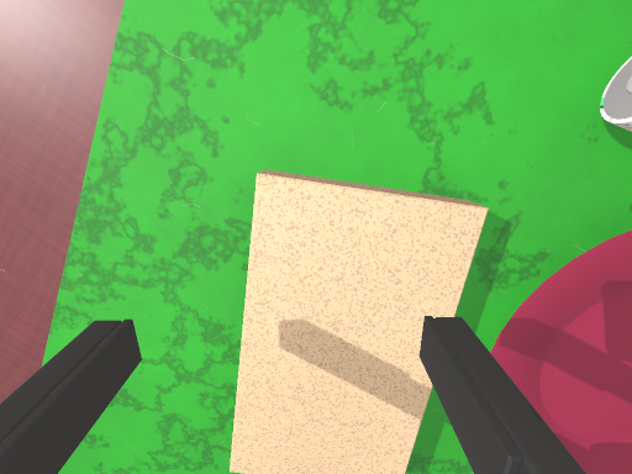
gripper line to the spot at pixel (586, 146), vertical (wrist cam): up by 2.0 inches
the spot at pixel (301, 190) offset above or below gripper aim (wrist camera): up by 1.4 inches
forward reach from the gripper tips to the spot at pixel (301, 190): 1.7 inches
